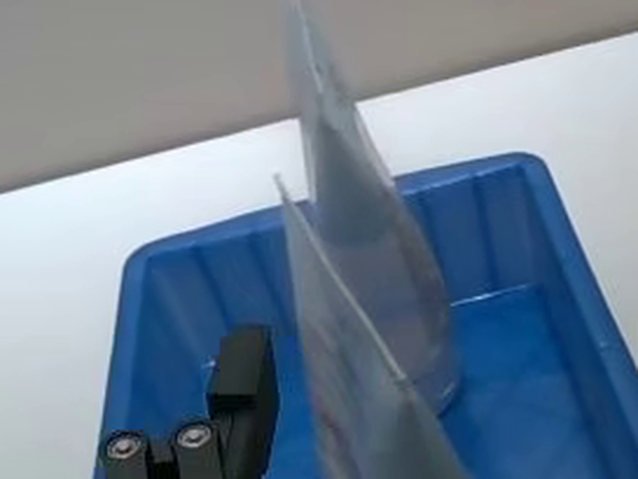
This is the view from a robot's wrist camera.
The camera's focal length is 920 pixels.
depth of point (396,127) relative to point (428,302), how much more
Answer in a sentence.
Answer:
Relative to the camera, point (396,127) is deeper than point (428,302) by 198 mm.
Compute the depth difference, point (47,167) minus point (618,372). Answer in a sentence.
Answer:
How much farther point (47,167) is than point (618,372) from the camera: 272 mm.
Check: point (1,188) nearer than 300 mm to camera? Yes or no?
Answer:
No
